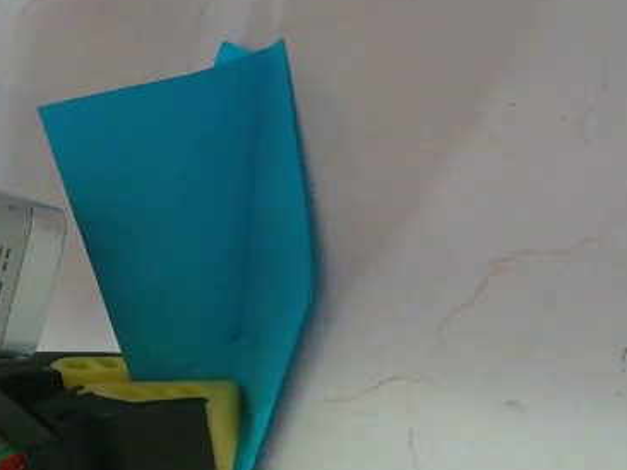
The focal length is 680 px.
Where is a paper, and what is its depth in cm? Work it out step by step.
Position in the image: (180, 168)
Opposite edges: (162, 81), (273, 409)
Size in pixels = sqrt((273 - 162)**2 + (409 - 81)**2) = 346 px
Physical size ~ 12.2 cm
Depth = focal length * physical size / size in pixels = 680 * 12.2 / 346 = 24.0 cm
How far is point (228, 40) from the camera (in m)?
0.261
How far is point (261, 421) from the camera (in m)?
0.245
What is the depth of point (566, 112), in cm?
17.8
